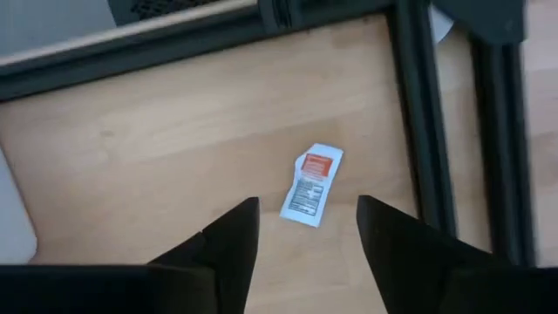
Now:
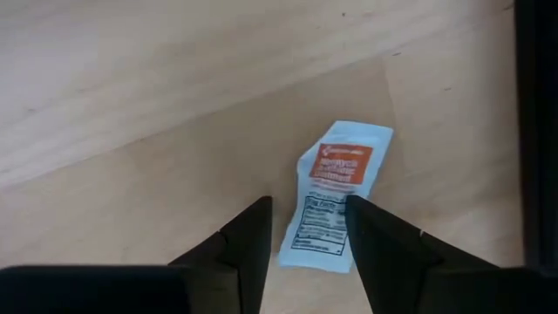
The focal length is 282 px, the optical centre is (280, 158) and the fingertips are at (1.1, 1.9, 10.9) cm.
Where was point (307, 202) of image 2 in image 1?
[299, 183]
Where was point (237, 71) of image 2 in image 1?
[271, 117]
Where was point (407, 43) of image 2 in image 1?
[350, 112]
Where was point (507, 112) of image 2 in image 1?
[401, 150]
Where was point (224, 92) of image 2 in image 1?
[263, 125]
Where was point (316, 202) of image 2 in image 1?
[303, 183]
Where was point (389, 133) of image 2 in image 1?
[341, 152]
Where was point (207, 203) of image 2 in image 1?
[248, 179]
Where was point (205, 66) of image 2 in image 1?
[256, 112]
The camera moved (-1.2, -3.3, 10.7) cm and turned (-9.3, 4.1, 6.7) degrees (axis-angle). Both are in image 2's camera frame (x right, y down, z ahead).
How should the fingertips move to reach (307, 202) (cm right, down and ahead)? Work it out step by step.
Same point in image 1: (299, 183)
Lens distortion: small
With the camera's turn undone = (299, 183) rotated by (9.3, -4.1, -6.7) degrees = (279, 136)
Parallax in y = 136 - 202 = -66 px
Pixels from centre = 136 - 158 = -22 px
Depth = (focal length * move down - pixels from centre * move ahead) / parallax = (282 * (-3.3) - (-22) * 10.7) / (-66) = (-930.6 - (-235.4)) / (-66) = -695.2 / (-66) = 10.5 cm
Right of the camera = (x - centre x) * depth / focal length = (307 - 280) * 10.5 / 282 = 1.0 cm
Down from the camera = (y - centre y) * depth / focal length = (202 - 158) * 10.5 / 282 = 1.6 cm
Offset = (right, down, depth) - fingertips = (1.0, 1.6, 10.5) - (1.1, 1.9, 10.9) = (-0.1, -0.3, -0.4) cm
Between the fingers? yes
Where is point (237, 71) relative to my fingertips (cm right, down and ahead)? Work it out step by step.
Same point in image 1: (271, 117)
Lens distortion: small
With the camera's turn undone = (271, 117) rotated by (9.3, -4.1, -6.7) degrees = (242, 71)
Parallax in x = 242 - 237 = 5 px, too small to triangulate
Depth: about 9.2 cm
Right of the camera = (x - centre x) * depth / focal length = (237 - 280) * 9.2 / 282 = -1.4 cm
Down from the camera = (y - centre y) * depth / focal length = (71 - 158) * 9.2 / 282 = -2.8 cm
Offset = (right, down, depth) - fingertips = (-1.4, -2.8, 9.2) - (1.1, 1.9, 10.9) = (-2.5, -4.7, -1.7) cm
Between the fingers? no
